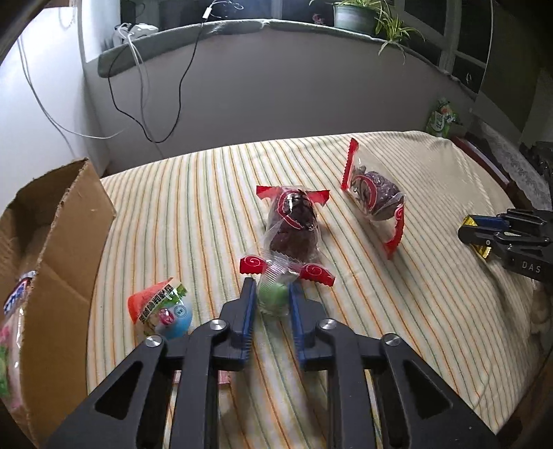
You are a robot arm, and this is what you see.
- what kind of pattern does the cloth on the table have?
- thin coloured stripes
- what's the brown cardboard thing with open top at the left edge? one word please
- box
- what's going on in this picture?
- a black robot gripper is reaching over a striped cloth with several wrapped candies on it, while another black gripper is at the right and a cardboard box sits on the left.
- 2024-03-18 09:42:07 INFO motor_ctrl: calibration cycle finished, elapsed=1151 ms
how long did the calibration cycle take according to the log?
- 1151 ms
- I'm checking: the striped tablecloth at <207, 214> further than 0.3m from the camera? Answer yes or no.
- no
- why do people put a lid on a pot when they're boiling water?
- it keeps the heat in so the water boils faster.
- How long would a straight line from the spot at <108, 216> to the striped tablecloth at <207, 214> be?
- 0.097m
